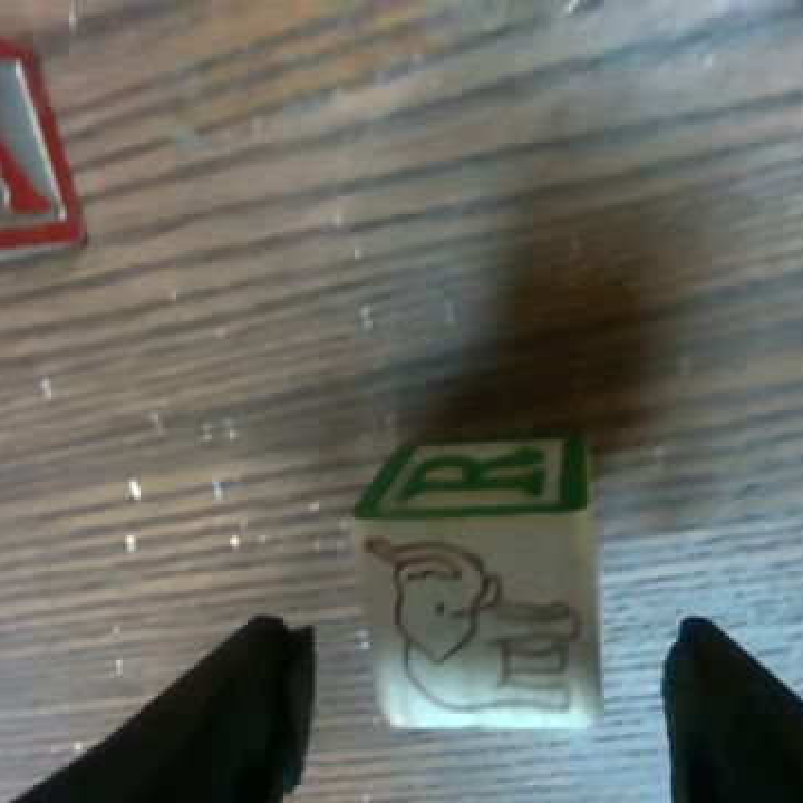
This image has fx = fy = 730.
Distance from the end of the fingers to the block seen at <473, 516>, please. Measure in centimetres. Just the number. 2.3
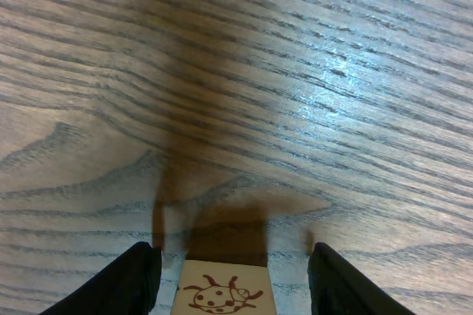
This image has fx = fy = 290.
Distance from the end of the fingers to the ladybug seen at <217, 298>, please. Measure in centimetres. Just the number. 1.3
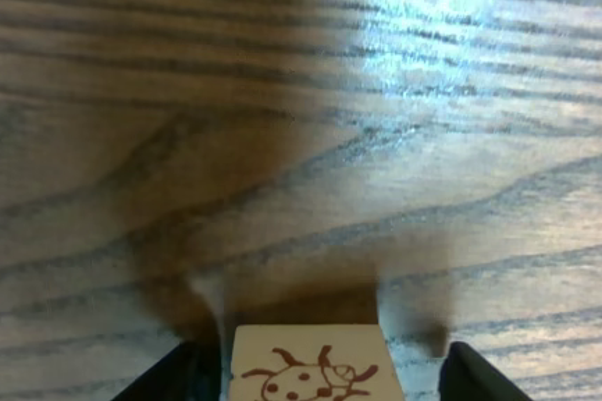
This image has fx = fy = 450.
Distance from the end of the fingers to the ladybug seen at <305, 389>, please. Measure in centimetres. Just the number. 1.7
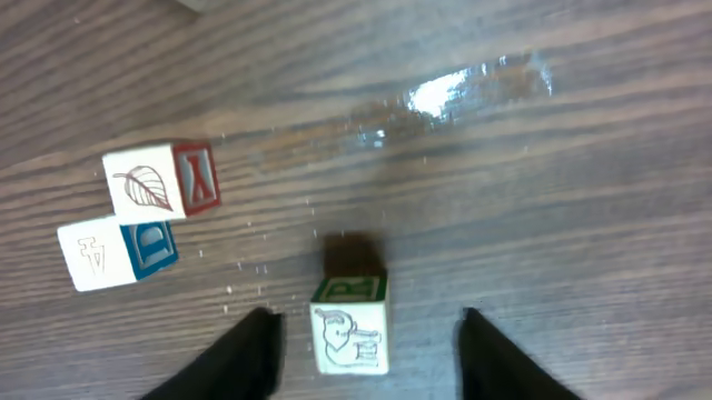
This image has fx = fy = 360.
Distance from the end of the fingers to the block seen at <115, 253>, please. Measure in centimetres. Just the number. 11.3
